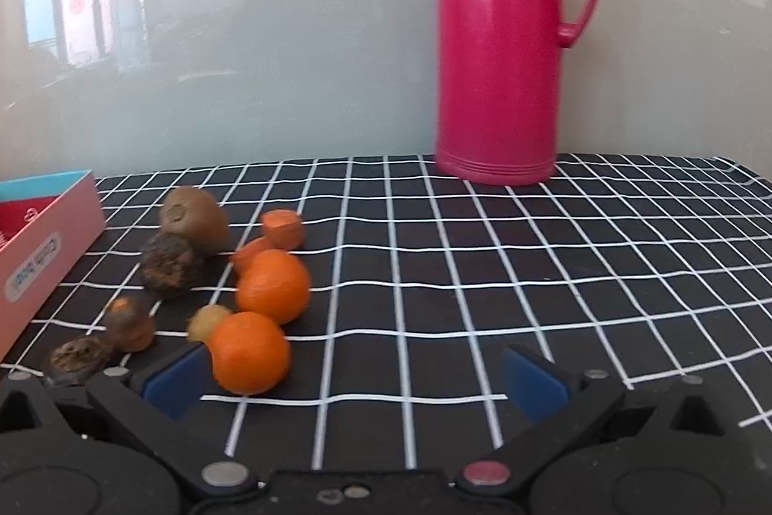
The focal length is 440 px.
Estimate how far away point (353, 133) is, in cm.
54.4
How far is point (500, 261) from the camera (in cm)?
31.0
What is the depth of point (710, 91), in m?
0.49
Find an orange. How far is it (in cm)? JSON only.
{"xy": [247, 346], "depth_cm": 19.7}
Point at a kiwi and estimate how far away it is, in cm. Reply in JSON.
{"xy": [190, 214], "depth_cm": 29.0}
